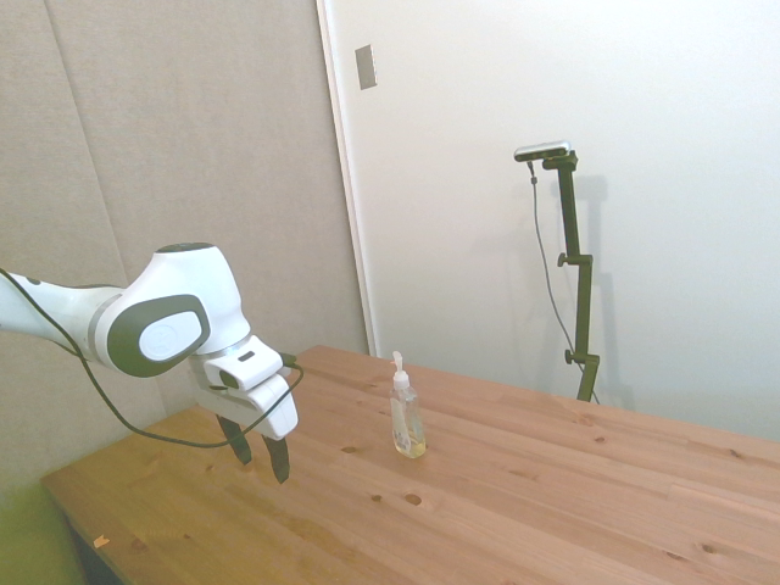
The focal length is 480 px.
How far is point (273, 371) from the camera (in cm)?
60.5
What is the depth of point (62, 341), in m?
0.564
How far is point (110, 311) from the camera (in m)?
0.520
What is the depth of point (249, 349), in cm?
62.1
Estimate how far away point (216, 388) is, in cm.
63.3
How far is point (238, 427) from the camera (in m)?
0.720
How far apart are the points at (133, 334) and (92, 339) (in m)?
0.063
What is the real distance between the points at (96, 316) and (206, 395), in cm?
21.3
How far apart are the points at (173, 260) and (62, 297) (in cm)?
13.6
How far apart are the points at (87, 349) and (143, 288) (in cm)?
9.8
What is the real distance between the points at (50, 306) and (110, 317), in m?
0.094
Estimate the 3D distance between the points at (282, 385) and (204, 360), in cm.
10.2
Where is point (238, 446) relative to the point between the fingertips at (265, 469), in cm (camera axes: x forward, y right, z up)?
0.8, -4.2, 3.2
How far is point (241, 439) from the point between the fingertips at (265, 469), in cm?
5.7
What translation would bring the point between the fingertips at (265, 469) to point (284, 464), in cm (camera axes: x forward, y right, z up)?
-3.8, 3.7, 2.1
